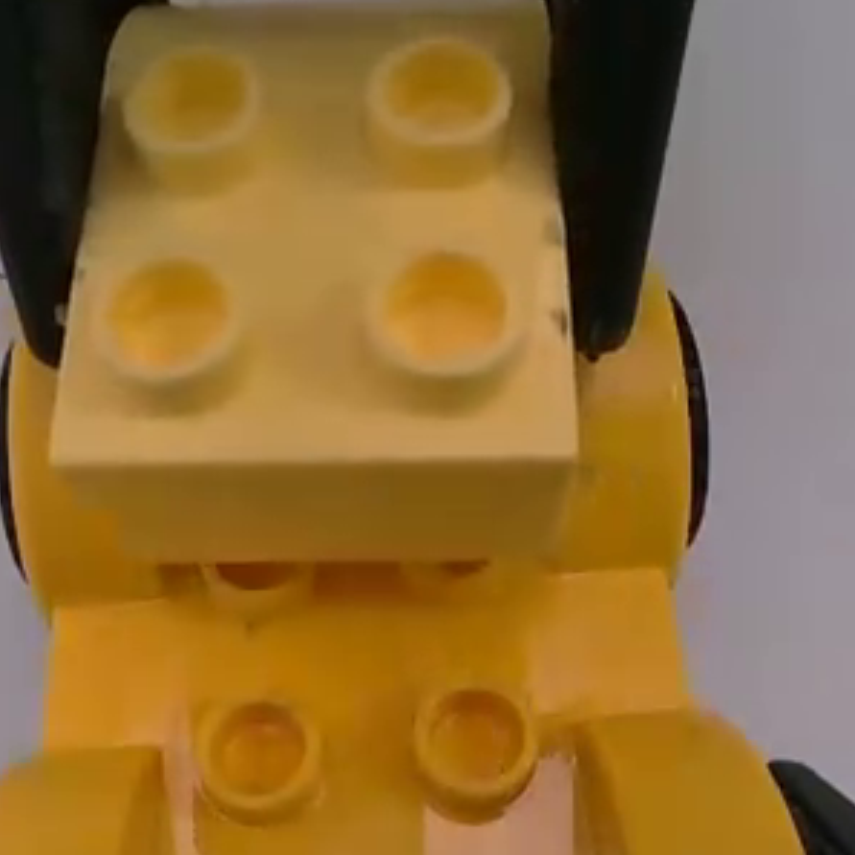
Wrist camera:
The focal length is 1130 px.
How wide is the small yellow block, for grasping purposes? (in metres) Number only.
=> 0.033
What depth would a depth sensor at the camera report for the small yellow block? (in metres) Number only.
=> 0.072
